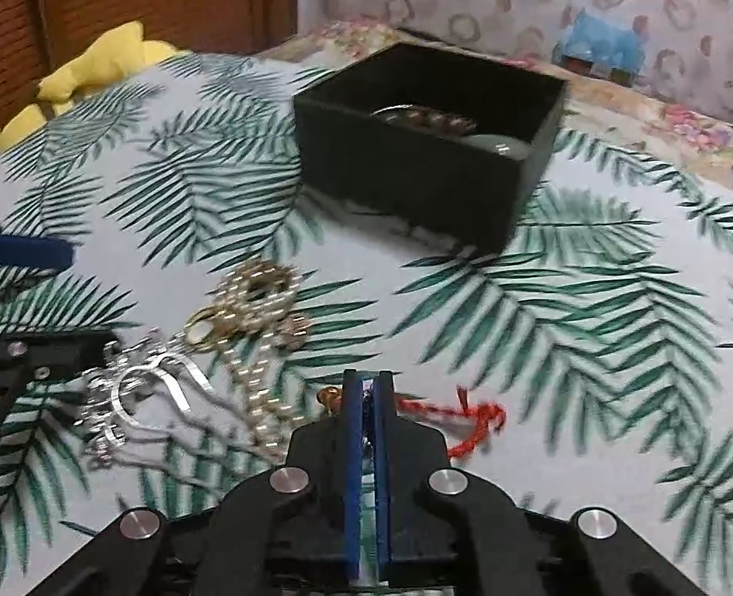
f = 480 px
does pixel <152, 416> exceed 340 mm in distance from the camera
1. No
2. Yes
1
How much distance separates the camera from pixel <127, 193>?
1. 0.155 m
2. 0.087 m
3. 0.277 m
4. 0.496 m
3
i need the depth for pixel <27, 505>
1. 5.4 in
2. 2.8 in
1
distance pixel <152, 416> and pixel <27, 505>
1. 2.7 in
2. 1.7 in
1
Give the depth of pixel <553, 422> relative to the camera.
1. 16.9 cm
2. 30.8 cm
1
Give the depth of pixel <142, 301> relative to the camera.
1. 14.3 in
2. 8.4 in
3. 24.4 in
2
